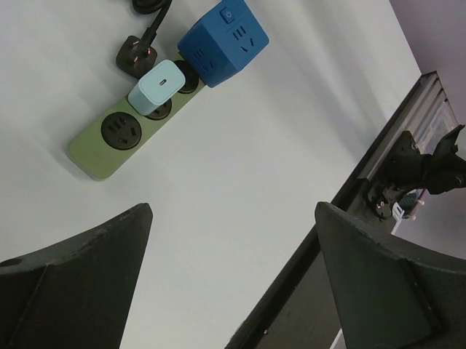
| fingertip plane to the green power strip @ (89, 152) (inches) | 4.0 |
| the light blue charger @ (157, 86) lateral side vs the fingertips | left |
| TCP to the light blue charger @ (157, 86) along tool axis (inches) | 5.5 |
| sideways alignment to the blue cube plug @ (227, 38) (inches) | left by 0.2 |
| TCP approach offset of the blue cube plug @ (227, 38) (inches) | 7.5 |
| L/R of the green power strip @ (89, 152) w.r.t. gripper | left |
